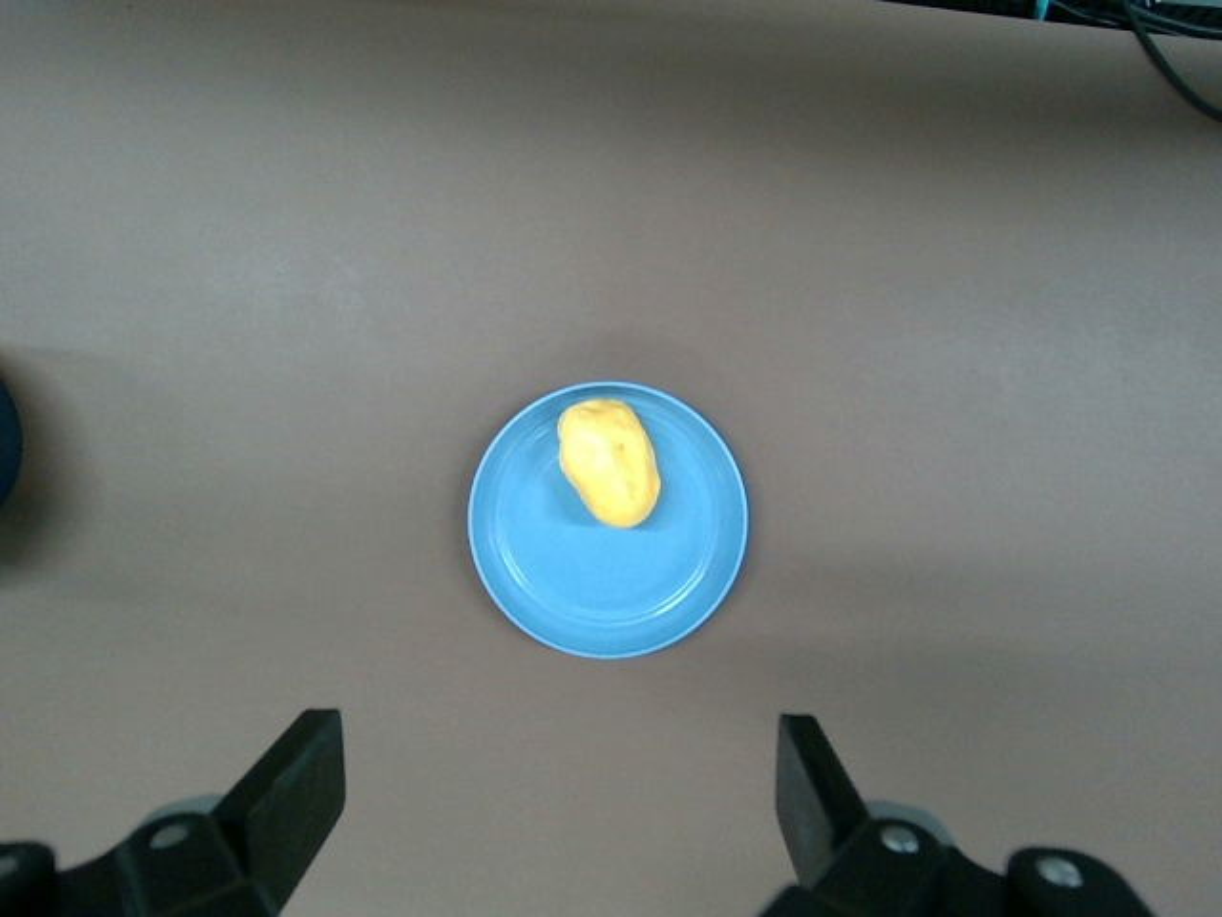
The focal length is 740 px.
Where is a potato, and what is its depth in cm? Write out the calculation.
Location: (608, 463)
Opposite edges: (580, 403), (640, 523)
Apparent span = √((640 − 580)² + (523 − 403)²) = 134 px
Physical span ≈ 9.0 cm
Distance from the camera = focal length × physical span ÷ apparent span = 740 × 9.0 ÷ 134 = 49.7 cm
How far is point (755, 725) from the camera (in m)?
0.560
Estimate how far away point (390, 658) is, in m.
0.559
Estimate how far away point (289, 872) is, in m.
0.125
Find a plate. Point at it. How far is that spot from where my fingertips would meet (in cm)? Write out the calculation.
Where the fingertips would meet: at (567, 730), depth ≈ 16.4 cm
Plate: at (596, 591), depth ≈ 54.4 cm
Ahead = object depth − fingertip depth = 54.4 − 16.4 = 38.0 cm
Right of the fingertips ≈ -0.3 cm
Down from the fingertips ≈ 3.5 cm
Straight-line distance = √(ahead² + right² + down²) = √(38.0² + (-0.3)² + 3.5²) = 38.2 cm
